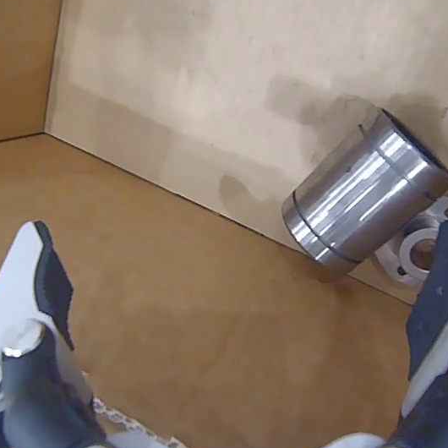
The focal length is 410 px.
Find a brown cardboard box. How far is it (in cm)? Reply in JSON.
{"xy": [112, 13], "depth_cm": 24.1}
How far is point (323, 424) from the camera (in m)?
0.146
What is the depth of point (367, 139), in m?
0.180
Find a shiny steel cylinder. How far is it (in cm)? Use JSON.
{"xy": [379, 177], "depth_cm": 17.8}
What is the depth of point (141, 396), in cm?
13.1
